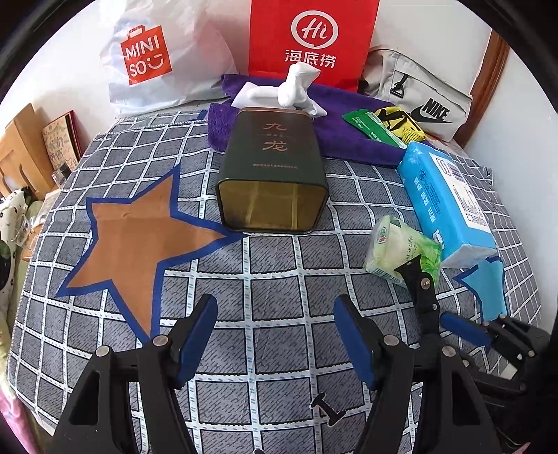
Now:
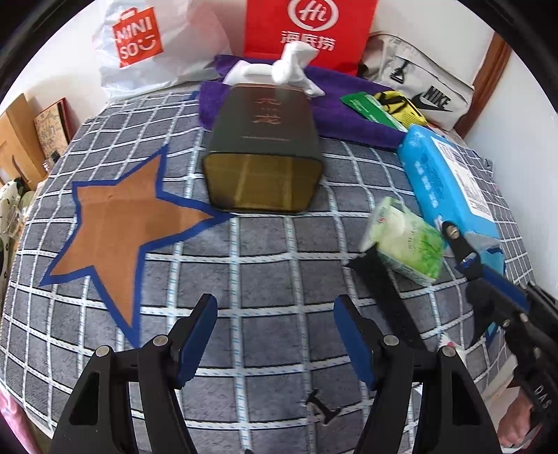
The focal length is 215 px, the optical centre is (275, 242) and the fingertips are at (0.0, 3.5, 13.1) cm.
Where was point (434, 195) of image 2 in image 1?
[431, 210]
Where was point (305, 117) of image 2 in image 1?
[309, 142]
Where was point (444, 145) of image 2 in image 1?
[441, 160]
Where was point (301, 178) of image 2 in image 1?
[306, 198]
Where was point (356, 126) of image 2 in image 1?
[358, 145]
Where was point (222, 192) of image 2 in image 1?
[234, 213]
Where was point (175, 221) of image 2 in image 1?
[189, 240]
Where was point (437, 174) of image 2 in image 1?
[435, 190]
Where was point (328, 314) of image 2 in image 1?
[332, 324]
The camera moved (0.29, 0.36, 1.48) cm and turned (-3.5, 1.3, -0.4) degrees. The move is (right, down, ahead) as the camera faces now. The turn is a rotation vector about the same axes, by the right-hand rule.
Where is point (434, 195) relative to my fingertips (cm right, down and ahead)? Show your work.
Match in image 1: (431, 210)
Lens distortion: too large to triangulate
Depth by eye ≈ 17.7 cm
Right of the camera ≈ 16.7 cm
Down from the camera ≈ -5.0 cm
From the fingertips = (right, down, depth) − fingertips = (16.7, -5.0, 17.7) − (0.0, 3.5, 13.1) = (16.7, -8.5, 4.6) cm
Between the fingers? no
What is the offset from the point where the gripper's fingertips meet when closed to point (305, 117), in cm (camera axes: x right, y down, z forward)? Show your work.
Match in image 1: (309, 142)
Lens distortion: too large to triangulate
Depth by eye ≈ 14.4 cm
Right of the camera ≈ 2.3 cm
Down from the camera ≈ -9.7 cm
From the fingertips = (right, down, depth) − fingertips = (2.3, -9.7, 14.4) − (0.0, 3.5, 13.1) = (2.3, -13.2, 1.3) cm
Between the fingers? no
